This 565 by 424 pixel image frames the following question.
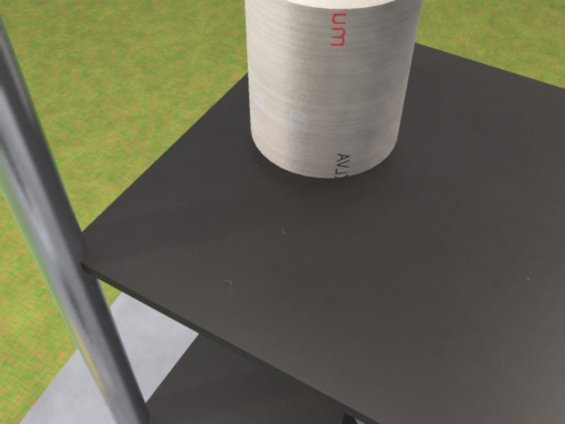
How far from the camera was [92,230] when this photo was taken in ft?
0.89

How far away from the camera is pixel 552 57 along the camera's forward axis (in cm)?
218.7

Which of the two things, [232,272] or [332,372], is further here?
[232,272]

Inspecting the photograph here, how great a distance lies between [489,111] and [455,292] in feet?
0.39

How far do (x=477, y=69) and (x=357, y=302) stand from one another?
0.17m

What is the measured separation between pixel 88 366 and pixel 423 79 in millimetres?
234

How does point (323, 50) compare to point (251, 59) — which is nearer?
point (323, 50)

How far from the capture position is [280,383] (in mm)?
407

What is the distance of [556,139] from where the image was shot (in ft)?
1.02

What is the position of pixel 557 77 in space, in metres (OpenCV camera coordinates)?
(0.929, -0.454, 2.111)

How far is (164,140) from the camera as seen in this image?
1895 millimetres

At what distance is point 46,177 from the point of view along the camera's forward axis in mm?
222

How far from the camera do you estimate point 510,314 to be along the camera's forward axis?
0.24 m

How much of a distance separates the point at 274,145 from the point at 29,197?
0.353 ft

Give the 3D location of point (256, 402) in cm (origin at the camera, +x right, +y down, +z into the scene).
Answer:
(-1.6, 12.1, 39.8)

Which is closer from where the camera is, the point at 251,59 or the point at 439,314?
the point at 439,314

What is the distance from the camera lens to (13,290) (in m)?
1.53

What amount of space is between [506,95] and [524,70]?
6.504 ft

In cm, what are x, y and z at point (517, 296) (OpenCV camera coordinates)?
(9.3, 3.4, 24.9)

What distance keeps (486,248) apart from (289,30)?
12.2 cm

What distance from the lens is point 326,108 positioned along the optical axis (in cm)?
25.4
